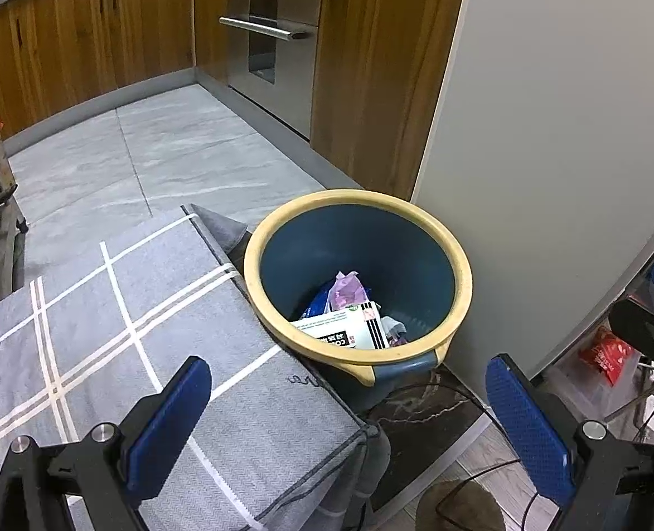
(1) Please compute the straight-line distance between the checked cloth @ column 119, row 348 and pixel column 271, row 336.
Solution: roughly 6.9 in
(2) Could you estimate how far the white box @ column 348, row 330 is from the camera?
Solution: Its depth is about 17.7 in.
(3) Let me know the depth of pixel column 236, row 451.
Solution: 10.2 in from the camera.
(4) Tell me the distance between pixel column 422, row 324 and the crumpled lilac wrapper @ column 348, row 288.
Solution: About 5.0 in, straight-line.
(5) please estimate depth for the checked cloth @ column 119, row 348
Solution: 12.5 in.
(6) Say the depth of the crumpled lilac wrapper @ column 348, row 288.
Solution: I'd estimate 18.6 in.
(7) What's the range from the camera to pixel column 271, row 336?
Solution: 13.4 in.
(8) When you look at this picture and think about how far things are from the camera, which would you say is nearer, pixel column 337, row 439 or pixel column 215, row 329?
Solution: The closer one is pixel column 337, row 439.
